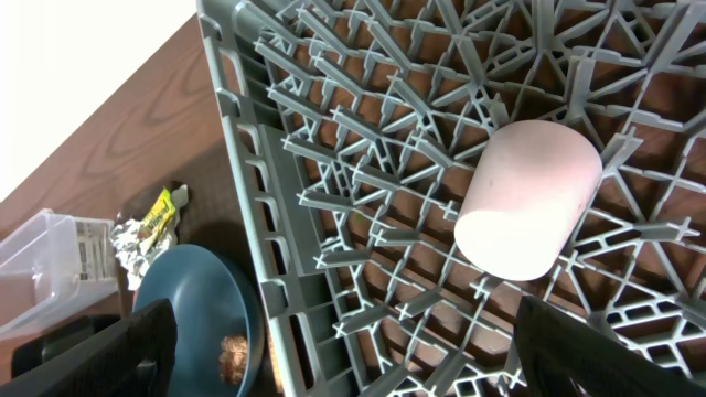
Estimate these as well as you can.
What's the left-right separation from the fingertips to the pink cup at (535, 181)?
For the pink cup at (535, 181): 0.106 m right.
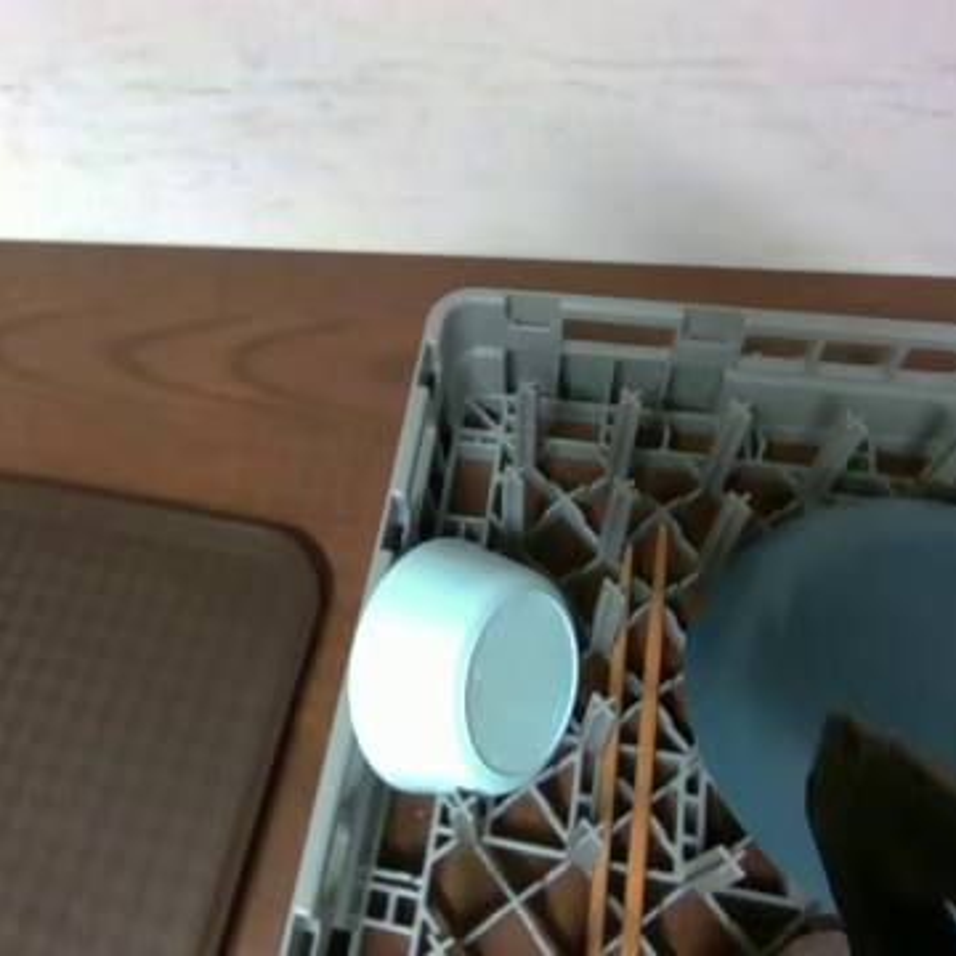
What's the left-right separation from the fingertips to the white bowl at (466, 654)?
For the white bowl at (466, 654): 0.037 m right.
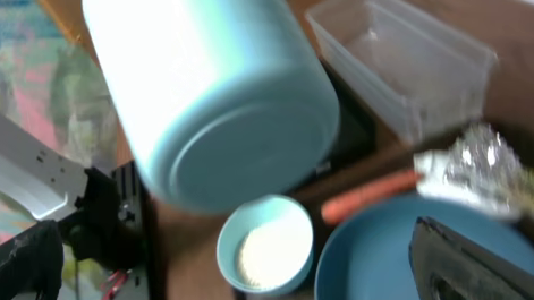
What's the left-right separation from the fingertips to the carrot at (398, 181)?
For the carrot at (398, 181): 0.194 m right.
